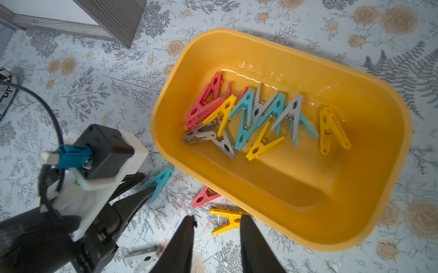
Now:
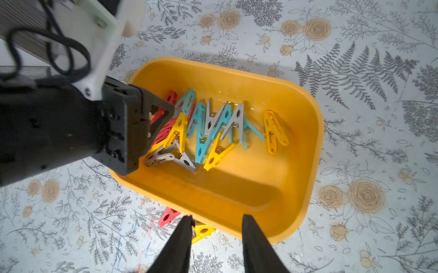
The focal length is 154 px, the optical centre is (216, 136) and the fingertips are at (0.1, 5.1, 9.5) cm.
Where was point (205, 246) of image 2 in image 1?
[235, 236]
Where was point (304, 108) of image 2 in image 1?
[383, 111]
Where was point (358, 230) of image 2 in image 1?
[410, 253]
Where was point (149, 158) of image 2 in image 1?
[188, 134]
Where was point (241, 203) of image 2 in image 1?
[281, 199]
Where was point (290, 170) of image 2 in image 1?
[343, 176]
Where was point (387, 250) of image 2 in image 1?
out of view
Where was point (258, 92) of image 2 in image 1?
[321, 84]
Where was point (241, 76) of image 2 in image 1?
[308, 60]
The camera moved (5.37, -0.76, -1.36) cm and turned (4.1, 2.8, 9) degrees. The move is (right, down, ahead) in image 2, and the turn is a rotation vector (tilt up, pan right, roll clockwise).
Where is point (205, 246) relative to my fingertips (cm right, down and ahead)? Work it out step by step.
In image 1: (235, 236)
Lens distortion: small
With the camera's turn undone = (235, 236) rotated by (-4.1, -2.8, -9) degrees = (245, 248)
Parallax in x = 245 − 205 = 40 px
Pixels from centre = 245 − 216 = 29 px
Depth = (focal length × move right − pixels from centre × move ahead) ÷ parallax = (154 × 5.37 − 29 × (-1.36)) ÷ 40 = (826.98 − (-39.44)) ÷ 40 = 866.42 ÷ 40 = 21.7 cm
Right of the camera ≈ -1.6 cm
Down from the camera ≈ 14.6 cm
From the fingertips = (right, down, depth) − fingertips = (-1.6, 14.6, 21.7) − (0.1, 5.1, 9.5) = (-1.7, 9.5, 12.2) cm
Would closing now pinch that exact spot? no
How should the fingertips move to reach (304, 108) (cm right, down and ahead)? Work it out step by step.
In image 1: (383, 111)
Lens distortion: small
With the camera's turn undone = (383, 111) rotated by (-4.1, -2.8, -9) degrees = (361, 100)
Parallax in x = 361 − 304 = 57 px
Pixels from centre = 361 − 216 = 145 px
Depth = (focal length × move right − pixels from centre × move ahead) ÷ parallax = (154 × 5.37 − 145 × (-1.36)) ÷ 57 = (826.98 − (-197.2)) ÷ 57 = 1024.18 ÷ 57 = 18.0 cm
Right of the camera ≈ 10.3 cm
Down from the camera ≈ -3.1 cm
From the fingertips = (right, down, depth) − fingertips = (10.3, -3.1, 18.0) − (0.1, 5.1, 9.5) = (10.2, -8.2, 8.5) cm
Would closing now pinch that exact spot? no
